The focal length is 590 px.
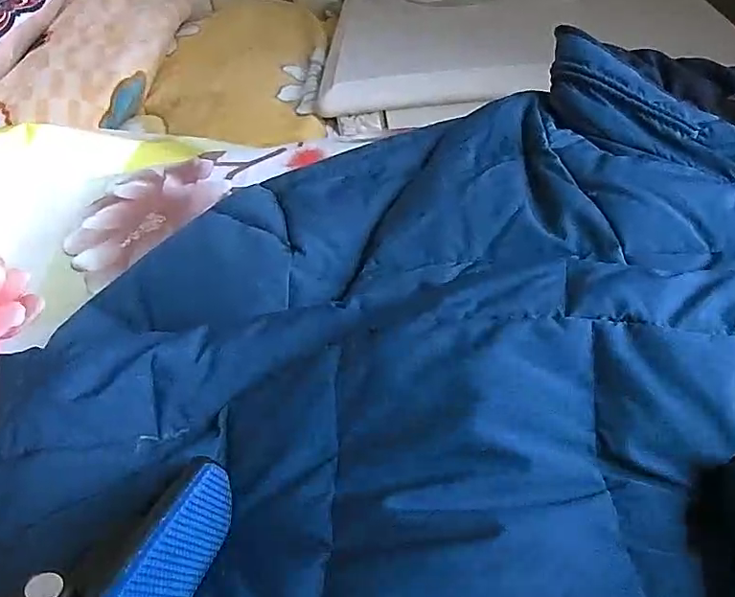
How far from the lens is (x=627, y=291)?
0.434ft

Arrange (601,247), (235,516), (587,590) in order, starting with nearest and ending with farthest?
(587,590), (235,516), (601,247)

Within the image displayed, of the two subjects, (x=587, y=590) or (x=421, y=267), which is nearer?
(x=587, y=590)

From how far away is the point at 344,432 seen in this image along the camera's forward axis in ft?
0.407

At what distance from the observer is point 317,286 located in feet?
0.540

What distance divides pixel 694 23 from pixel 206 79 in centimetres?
60.9

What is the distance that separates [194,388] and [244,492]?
0.031m

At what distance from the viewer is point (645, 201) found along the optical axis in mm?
161

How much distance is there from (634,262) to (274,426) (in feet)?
0.336

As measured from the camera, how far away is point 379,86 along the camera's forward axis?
1.916ft

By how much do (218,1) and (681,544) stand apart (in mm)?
941

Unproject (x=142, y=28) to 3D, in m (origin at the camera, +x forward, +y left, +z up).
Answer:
(0.688, 0.312, 0.350)

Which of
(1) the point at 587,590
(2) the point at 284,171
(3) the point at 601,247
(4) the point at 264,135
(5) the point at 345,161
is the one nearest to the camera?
(1) the point at 587,590

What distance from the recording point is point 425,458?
114 mm

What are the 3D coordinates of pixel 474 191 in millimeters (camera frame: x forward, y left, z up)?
(178, -33, 33)

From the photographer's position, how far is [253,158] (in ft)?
0.817

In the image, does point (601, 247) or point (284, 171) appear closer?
point (601, 247)

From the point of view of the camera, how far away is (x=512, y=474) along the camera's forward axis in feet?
0.353

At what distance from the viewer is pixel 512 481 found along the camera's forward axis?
0.107m

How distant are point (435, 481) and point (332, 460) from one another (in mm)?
23

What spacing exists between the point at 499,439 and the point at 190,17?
90.1 centimetres

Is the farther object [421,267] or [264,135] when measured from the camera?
[264,135]

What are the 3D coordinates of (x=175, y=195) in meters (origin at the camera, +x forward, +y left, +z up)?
(0.242, 0.083, 0.043)
